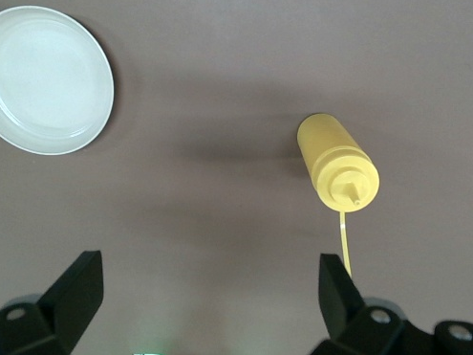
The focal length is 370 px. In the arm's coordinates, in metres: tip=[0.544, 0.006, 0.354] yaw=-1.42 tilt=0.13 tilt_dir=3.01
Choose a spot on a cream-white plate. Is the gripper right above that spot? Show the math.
Cream-white plate: at (39, 77)
Going straight down, the gripper lands at: (237, 108)
Gap right in the picture ≈ -0.273 m
Gap up in the picture ≈ 0.043 m
Picture right, in the arm's axes = (cos(yaw), sin(yaw)) = (cos(-1.42), sin(-1.42)) = (0.150, -0.989)
Picture up, in the arm's axes = (-sin(yaw), cos(yaw)) = (0.989, 0.150)
Move = gap right × picture right + gap up × picture up = -0.273 × (0.150, -0.989) + 0.043 × (0.989, 0.150) = (0.002, 0.276) m
Target = tip + move = (0.544, 0.006) + (0.002, 0.276) = (0.546, 0.282) m
Length of the move = √(0.002² + 0.276²) = 0.276 m
Lined up (within 0.02 m)? 0.276 ≥ 0.02, so no
